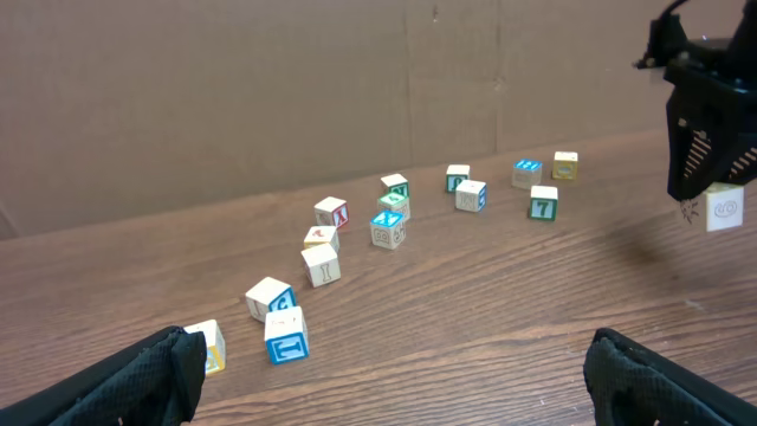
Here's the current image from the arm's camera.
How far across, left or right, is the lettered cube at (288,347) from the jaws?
72mm left to line up with the lettered cube at (288,347).
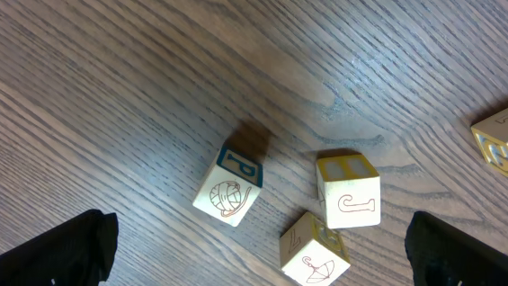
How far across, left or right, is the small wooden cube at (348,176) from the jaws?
55mm right to line up with the small wooden cube at (348,176).
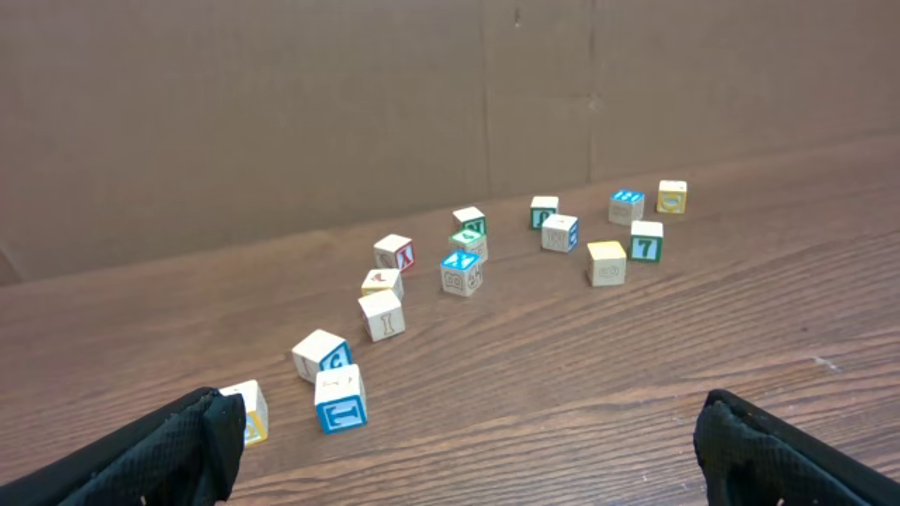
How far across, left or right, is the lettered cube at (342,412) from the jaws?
72mm left to line up with the lettered cube at (342,412).
